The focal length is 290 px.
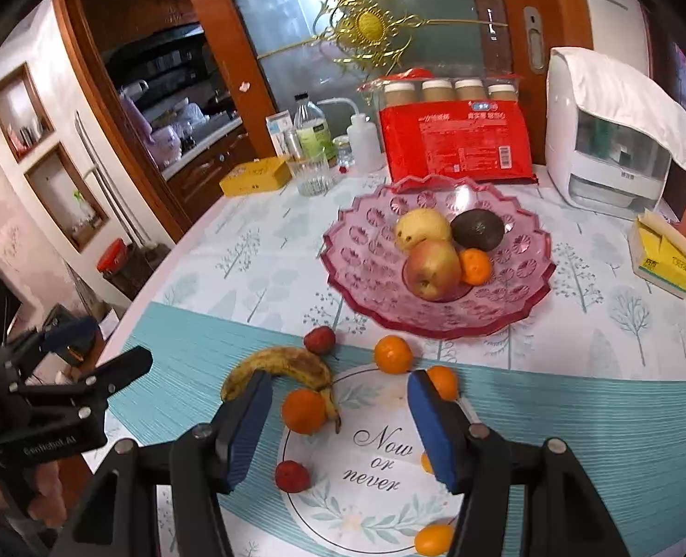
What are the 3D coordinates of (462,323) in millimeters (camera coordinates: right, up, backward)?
(118, -42, -259)

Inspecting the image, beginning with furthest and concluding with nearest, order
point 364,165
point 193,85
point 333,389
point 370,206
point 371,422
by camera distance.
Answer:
1. point 193,85
2. point 364,165
3. point 370,206
4. point 333,389
5. point 371,422

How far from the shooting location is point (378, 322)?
0.250 meters

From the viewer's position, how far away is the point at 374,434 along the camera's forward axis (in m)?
0.242

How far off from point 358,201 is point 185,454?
0.374 m

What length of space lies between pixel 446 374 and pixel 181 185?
152.4 centimetres

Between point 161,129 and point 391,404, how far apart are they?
166.9cm

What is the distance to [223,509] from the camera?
8.11 inches

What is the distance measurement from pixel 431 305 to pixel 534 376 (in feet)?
0.480

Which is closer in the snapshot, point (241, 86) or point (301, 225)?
point (301, 225)

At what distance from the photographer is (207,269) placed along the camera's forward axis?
0.492 m

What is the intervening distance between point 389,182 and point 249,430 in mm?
537

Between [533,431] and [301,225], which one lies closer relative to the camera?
[533,431]

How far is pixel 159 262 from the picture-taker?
137.0 cm

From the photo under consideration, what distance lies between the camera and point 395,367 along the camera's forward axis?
0.853ft

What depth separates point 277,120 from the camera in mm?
651

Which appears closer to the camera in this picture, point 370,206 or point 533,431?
point 533,431

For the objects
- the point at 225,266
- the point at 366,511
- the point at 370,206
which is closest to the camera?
the point at 366,511

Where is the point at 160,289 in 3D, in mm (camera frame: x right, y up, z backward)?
(-377, -16, -497)

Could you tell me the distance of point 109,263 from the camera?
104.2cm

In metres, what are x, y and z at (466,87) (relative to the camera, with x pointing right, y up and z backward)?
(0.220, 0.347, -0.387)

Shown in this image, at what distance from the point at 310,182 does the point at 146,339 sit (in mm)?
435

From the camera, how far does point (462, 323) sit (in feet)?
0.849
